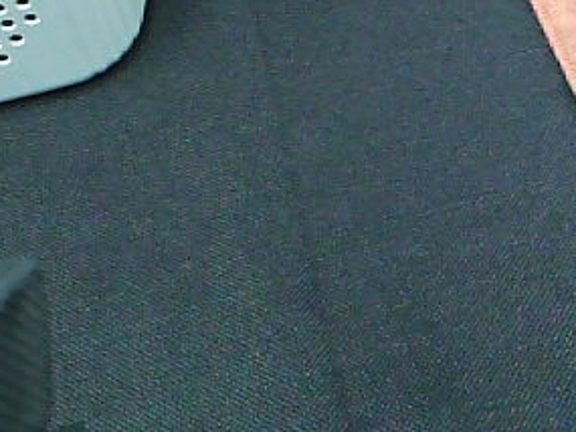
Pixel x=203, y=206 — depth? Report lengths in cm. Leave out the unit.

42.9

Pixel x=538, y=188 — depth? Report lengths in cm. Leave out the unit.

40.9

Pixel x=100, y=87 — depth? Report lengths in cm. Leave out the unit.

47.4

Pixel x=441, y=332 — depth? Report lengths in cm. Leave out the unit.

38.2

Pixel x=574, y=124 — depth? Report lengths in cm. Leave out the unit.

42.3

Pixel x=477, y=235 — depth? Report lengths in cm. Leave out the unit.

40.2

